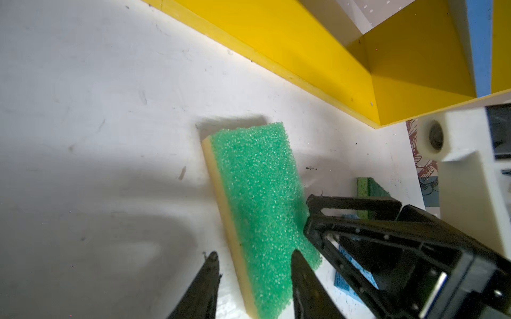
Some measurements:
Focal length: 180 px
### How far is the green-topped sponge at pixel 251,163 beyond where the jaws currently end, along the gripper axis (inches)? Reply in plain English.
1.8 inches from the fingertips.

